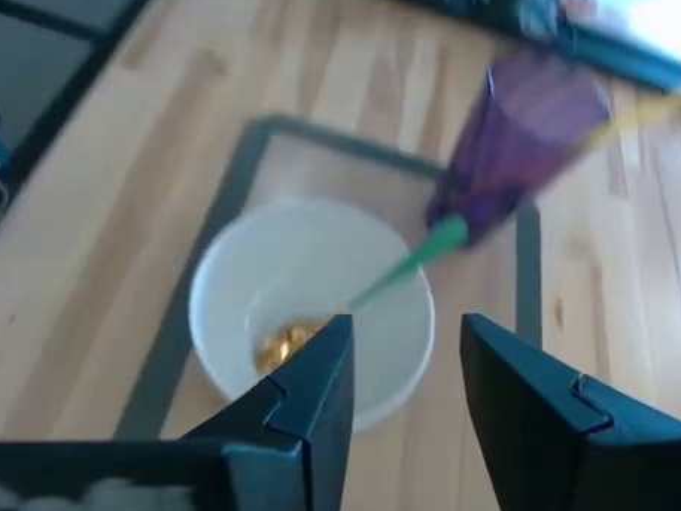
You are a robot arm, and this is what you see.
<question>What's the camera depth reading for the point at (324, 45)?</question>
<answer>52.2 cm</answer>
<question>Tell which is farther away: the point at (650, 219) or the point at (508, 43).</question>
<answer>the point at (508, 43)</answer>
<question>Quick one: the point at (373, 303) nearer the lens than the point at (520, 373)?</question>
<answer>no</answer>
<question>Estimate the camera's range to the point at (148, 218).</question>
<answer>38.5 cm</answer>
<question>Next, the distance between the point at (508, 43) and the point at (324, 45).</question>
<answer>24.5 cm</answer>
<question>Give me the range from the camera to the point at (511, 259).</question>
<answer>43.5 cm</answer>
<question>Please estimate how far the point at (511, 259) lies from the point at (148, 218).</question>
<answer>31.1 cm</answer>
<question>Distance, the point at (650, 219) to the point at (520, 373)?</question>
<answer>52.4 cm</answer>
